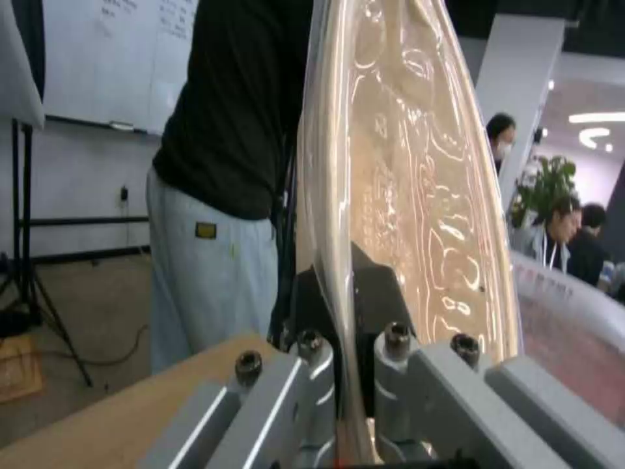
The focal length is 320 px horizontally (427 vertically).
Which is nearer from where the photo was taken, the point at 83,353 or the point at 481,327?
the point at 481,327

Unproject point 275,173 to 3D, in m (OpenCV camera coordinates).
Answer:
(-0.096, -0.127, 0.832)

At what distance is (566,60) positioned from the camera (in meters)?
4.114

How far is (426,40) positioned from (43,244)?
2.456 metres

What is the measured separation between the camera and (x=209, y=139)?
2.373 ft

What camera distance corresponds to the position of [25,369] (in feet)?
4.304

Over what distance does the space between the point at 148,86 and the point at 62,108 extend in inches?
19.62

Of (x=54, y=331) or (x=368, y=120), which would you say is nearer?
(x=368, y=120)

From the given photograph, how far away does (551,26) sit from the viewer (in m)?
3.995

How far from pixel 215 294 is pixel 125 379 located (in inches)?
37.90

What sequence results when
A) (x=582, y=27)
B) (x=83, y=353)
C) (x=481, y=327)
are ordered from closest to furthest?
1. (x=481, y=327)
2. (x=83, y=353)
3. (x=582, y=27)

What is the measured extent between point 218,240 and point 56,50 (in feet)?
5.477

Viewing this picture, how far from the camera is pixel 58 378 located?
1.349 metres

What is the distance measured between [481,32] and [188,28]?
4.076 meters

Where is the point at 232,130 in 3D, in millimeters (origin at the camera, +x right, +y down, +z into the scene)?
(-182, -184, 722)

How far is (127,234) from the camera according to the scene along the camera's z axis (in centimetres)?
230.8

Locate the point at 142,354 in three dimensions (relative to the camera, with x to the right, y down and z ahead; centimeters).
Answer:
(-87.2, 44.8, 161.0)

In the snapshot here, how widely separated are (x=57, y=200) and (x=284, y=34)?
1972mm

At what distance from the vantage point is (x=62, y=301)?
174.5 centimetres

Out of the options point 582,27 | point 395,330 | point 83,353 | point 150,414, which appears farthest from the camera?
point 582,27

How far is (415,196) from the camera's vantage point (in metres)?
0.176

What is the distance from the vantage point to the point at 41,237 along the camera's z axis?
1913mm

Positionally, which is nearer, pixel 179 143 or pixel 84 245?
pixel 179 143
